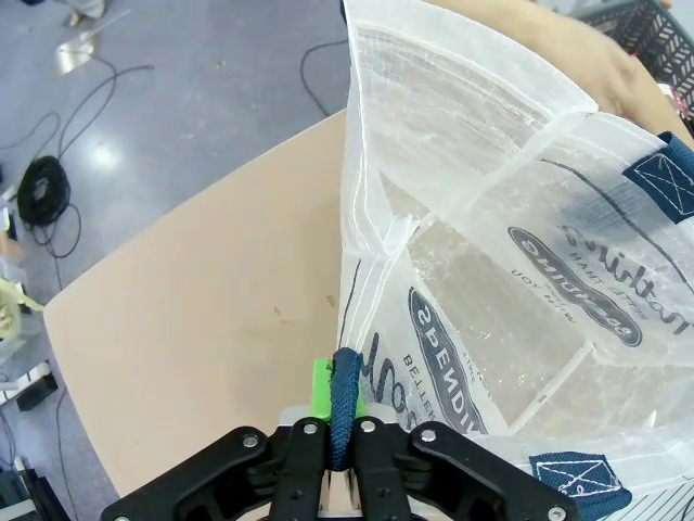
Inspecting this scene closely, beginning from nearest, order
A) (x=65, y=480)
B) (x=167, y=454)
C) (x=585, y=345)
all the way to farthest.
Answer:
1. (x=585, y=345)
2. (x=167, y=454)
3. (x=65, y=480)

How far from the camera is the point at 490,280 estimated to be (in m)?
0.34

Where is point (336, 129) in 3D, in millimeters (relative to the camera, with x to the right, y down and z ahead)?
(-10, -154, 431)

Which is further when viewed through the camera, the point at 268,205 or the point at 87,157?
the point at 87,157

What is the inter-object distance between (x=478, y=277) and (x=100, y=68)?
2117mm

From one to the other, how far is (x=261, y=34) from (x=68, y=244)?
1.25 meters

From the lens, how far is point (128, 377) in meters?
0.41

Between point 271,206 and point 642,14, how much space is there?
1.708 ft

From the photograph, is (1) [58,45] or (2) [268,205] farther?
(1) [58,45]

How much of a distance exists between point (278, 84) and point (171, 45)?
651 mm

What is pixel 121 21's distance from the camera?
163.0 cm

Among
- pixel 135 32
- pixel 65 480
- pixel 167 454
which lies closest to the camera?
pixel 167 454

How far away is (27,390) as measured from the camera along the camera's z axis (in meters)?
1.32

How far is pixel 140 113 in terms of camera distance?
58.48 inches

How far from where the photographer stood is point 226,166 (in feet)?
4.57

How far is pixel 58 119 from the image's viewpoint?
155.3cm

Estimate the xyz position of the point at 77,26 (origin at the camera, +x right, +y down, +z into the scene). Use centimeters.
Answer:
(-163.5, -145.7, 168.0)

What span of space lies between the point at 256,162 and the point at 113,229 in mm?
1284

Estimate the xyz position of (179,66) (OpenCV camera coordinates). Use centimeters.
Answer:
(-74.3, -88.9, 150.7)

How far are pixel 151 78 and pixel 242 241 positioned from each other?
1576mm

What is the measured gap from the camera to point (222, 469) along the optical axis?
8.6cm

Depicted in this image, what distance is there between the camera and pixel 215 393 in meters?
0.40

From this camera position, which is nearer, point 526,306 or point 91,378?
point 526,306
